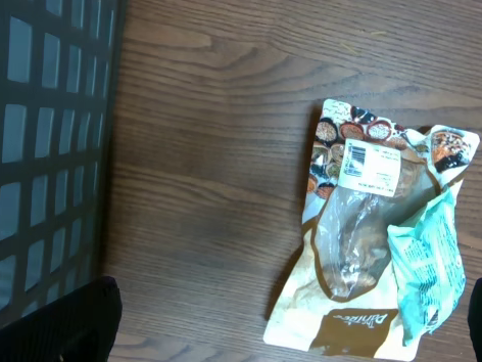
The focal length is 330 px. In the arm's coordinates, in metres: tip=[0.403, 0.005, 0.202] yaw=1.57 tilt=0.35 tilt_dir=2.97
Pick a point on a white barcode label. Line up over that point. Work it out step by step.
White barcode label: at (369, 174)
Where the gripper would land: (275, 190)
Error right in the image ~ 0.076 m
Error up in the image ~ 0.018 m
Image right, in the arm's axes = (cos(yaw), sin(yaw)) = (cos(1.57), sin(1.57)) = (0.001, 1.000)
Image up, in the arm's axes = (-sin(yaw), cos(yaw)) = (-1.000, 0.001)
Move = error right * image right + error up * image up = 0.076 * (0.001, 1.000) + 0.018 * (-1.000, 0.001) = (-0.018, 0.076) m
New position = tip + move = (0.403, 0.005) + (-0.018, 0.076) = (0.385, 0.081) m
Distance to move = sqrt((-0.018)**2 + 0.076**2) = 0.078 m
Lined up already (within 0.02 m)? 0.078 >= 0.02, so no
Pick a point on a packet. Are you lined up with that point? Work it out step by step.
Packet: at (357, 307)
Where the gripper would land: (275, 190)
Error right in the image ~ 0.073 m
Error up in the image ~ -0.102 m
Image right, in the arm's axes = (cos(yaw), sin(yaw)) = (cos(1.57), sin(1.57)) = (0.001, 1.000)
Image up, in the arm's axes = (-sin(yaw), cos(yaw)) = (-1.000, 0.001)
Move = error right * image right + error up * image up = 0.073 * (0.001, 1.000) + (-0.102) * (-1.000, 0.001) = (0.102, 0.073) m
New position = tip + move = (0.403, 0.005) + (0.102, 0.073) = (0.505, 0.078) m
Distance to move = sqrt(0.102**2 + 0.073**2) = 0.125 m
Lined up (within 0.02 m)? 0.125 >= 0.02, so no
